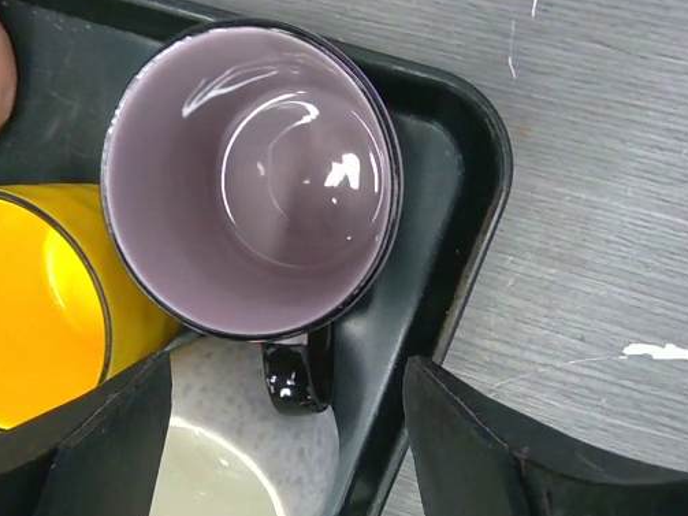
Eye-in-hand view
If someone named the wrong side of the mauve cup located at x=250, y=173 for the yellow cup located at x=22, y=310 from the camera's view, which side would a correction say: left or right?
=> left
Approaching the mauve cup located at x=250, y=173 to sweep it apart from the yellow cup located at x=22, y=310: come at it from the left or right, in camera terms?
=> left
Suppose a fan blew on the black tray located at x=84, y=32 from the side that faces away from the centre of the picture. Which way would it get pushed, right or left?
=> right
